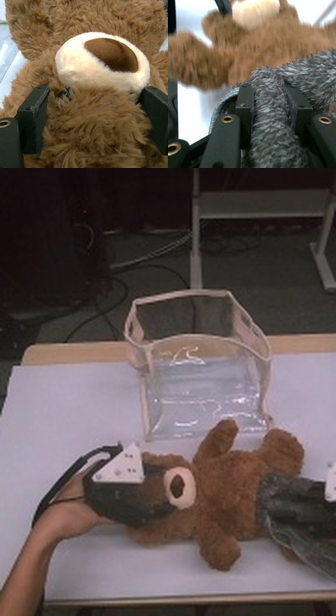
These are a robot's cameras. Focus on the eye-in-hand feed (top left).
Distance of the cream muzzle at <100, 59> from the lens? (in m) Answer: 0.088m
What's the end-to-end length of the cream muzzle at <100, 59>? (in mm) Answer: 60mm
